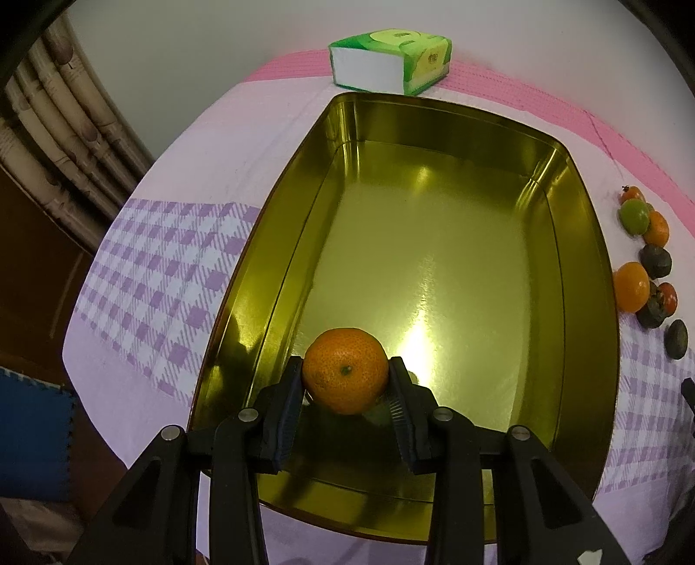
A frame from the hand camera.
From where this photo was taken, how far away is pixel (306, 416) in centimetres?
Answer:
12.3 cm
Distance from camera: which is greater, pixel (230, 99) or pixel (489, 381)?
Answer:
pixel (230, 99)
Depth reading at pixel (179, 413) in centimetres?
Answer:
12.7 cm
From the camera's point of view, which is nearer: pixel (160, 126) or pixel (133, 375)?
Answer:
pixel (133, 375)
What is the distance between the camera and pixel (521, 407) in centimetres?
Answer:
11.2 cm
